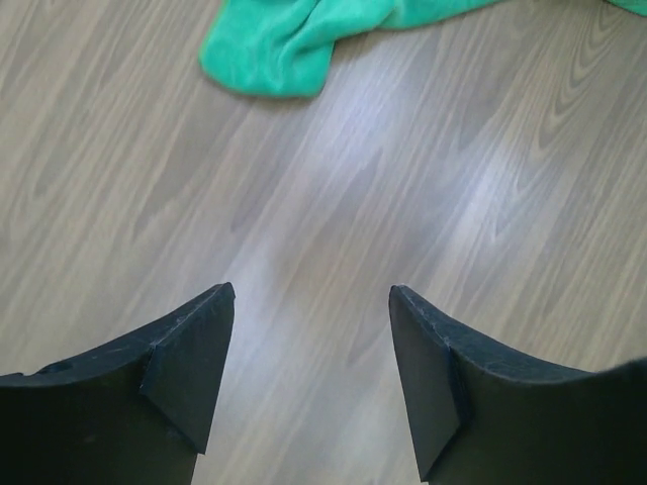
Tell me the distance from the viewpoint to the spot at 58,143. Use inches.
I'd estimate 13.6 in.
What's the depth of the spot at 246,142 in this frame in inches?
It's 13.8 in away.
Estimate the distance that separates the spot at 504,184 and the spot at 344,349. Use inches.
Around 8.2 in.
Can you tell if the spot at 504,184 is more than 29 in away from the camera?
No
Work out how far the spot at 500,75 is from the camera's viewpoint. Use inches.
Its depth is about 14.2 in.
